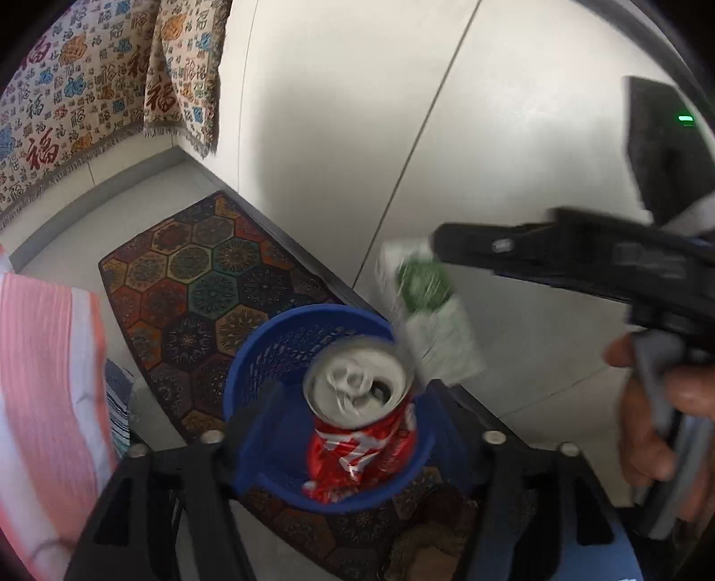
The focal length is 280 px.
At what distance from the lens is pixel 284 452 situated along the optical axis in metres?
0.404

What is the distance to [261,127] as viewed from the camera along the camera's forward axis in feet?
1.443

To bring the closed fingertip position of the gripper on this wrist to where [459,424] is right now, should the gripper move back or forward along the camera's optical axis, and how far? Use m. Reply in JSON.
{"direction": "back", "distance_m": 0.049}

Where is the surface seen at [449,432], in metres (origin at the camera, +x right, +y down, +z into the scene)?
(0.033, 0.043, 0.082)

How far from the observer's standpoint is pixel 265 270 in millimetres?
652

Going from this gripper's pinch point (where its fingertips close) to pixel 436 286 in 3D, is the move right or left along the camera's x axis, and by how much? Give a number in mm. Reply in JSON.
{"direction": "right", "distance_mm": 59}

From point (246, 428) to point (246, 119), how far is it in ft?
1.969

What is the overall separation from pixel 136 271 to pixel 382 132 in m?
0.658

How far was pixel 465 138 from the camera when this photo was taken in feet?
0.824

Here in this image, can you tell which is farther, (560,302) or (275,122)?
(275,122)

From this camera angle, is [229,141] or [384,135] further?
[229,141]

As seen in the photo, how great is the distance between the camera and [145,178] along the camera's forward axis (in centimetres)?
70.5

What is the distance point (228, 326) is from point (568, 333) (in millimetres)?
623

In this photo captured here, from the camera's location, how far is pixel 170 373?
0.461 m

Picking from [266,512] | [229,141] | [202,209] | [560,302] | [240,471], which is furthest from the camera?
[202,209]

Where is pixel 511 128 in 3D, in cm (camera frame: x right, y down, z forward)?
(16.9, -18.9, 21.0)

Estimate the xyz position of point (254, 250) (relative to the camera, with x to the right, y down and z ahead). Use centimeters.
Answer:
(-25.4, -14.3, 67.4)

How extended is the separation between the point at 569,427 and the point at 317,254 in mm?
626

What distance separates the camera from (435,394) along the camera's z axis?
10.2 cm

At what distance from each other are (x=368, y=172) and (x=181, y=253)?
534mm

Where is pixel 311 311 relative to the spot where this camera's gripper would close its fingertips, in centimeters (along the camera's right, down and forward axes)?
(-4.9, -2.7, 20.3)

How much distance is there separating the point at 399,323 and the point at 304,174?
15.22 inches

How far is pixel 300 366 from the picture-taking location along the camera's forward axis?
442 millimetres

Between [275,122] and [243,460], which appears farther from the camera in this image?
[275,122]

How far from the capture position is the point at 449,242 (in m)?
0.110

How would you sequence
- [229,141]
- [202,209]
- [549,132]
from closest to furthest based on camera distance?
1. [549,132]
2. [229,141]
3. [202,209]

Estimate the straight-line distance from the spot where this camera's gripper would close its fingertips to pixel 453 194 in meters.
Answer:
0.278
